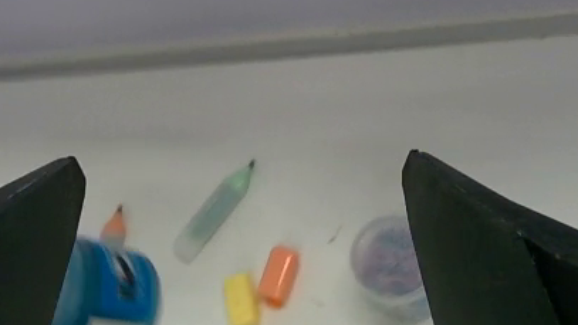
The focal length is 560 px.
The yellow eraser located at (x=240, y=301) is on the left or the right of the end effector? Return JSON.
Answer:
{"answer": "left"}
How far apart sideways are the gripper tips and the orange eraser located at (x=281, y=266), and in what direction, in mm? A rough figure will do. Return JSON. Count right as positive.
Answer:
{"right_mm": 22}
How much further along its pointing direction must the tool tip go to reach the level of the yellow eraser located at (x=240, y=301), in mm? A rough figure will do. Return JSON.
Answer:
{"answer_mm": 75}
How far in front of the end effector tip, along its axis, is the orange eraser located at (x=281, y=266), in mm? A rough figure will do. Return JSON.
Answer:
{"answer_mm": 98}
